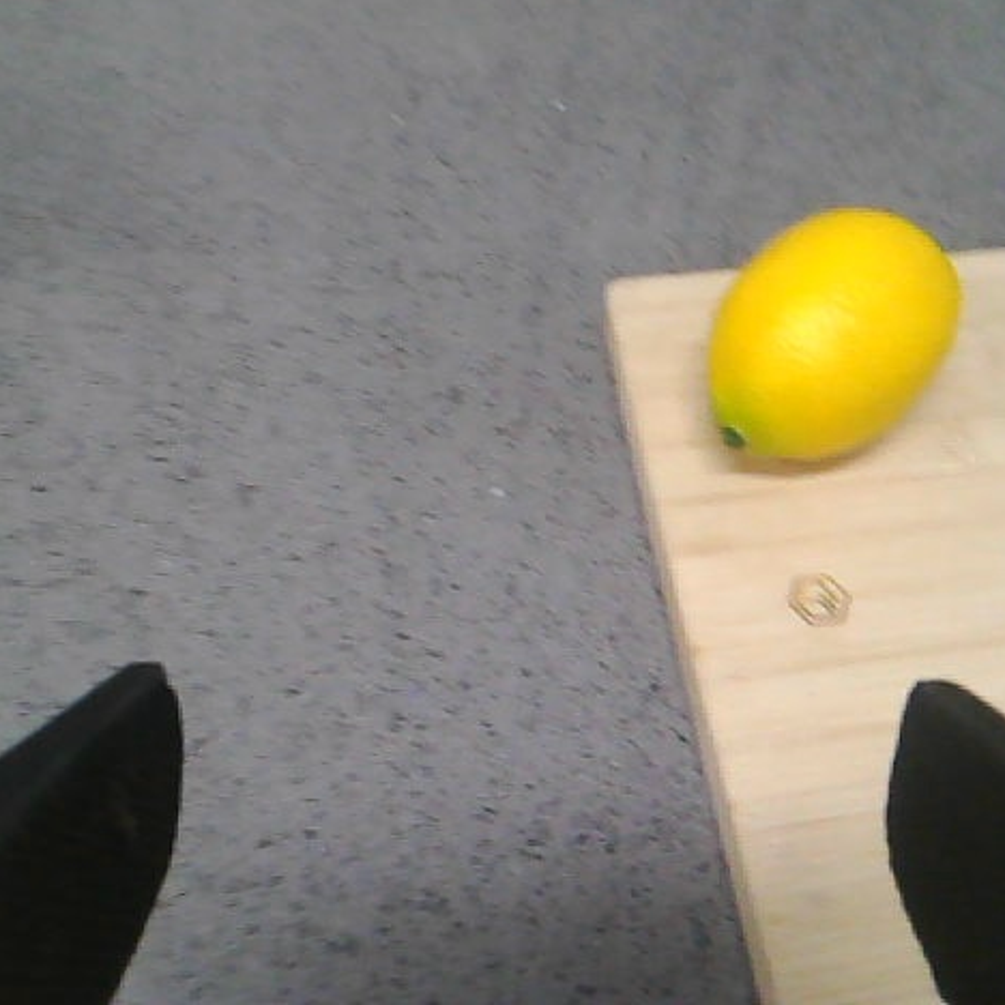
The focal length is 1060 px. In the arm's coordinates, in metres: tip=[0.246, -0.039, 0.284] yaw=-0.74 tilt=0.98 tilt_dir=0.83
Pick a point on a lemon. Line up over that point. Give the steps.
Lemon: at (834, 329)
Where the gripper would land: below the picture
Error right in the picture ≈ 0.084 m
Error up in the picture ≈ 0.159 m
Picture right, in the arm's axes = (cos(yaw), sin(yaw)) = (cos(-0.74), sin(-0.74)) = (0.738, -0.674)
Picture up, in the arm's axes = (-sin(yaw), cos(yaw)) = (0.674, 0.738)
Move = error right * picture right + error up * picture up = 0.084 * (0.738, -0.674) + 0.159 * (0.674, 0.738) = (0.169, 0.061) m
New position = tip + move = (0.246, -0.039) + (0.169, 0.061) = (0.415, 0.022) m
Distance to move = sqrt(0.169^2 + 0.061^2) = 0.180 m
Already lined up (within 0.02 m)? 0.180 >= 0.02, so no
